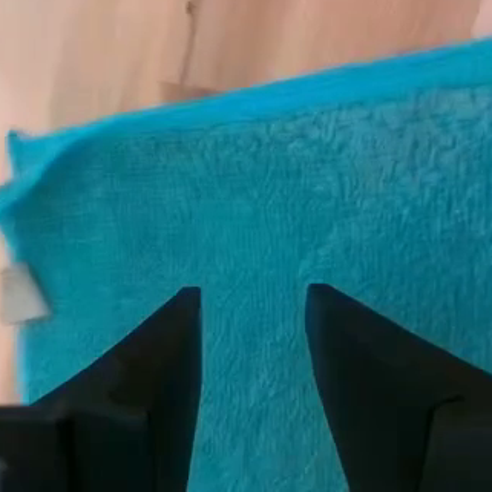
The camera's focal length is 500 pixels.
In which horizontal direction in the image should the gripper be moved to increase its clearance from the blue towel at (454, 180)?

left

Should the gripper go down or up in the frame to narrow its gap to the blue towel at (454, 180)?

up

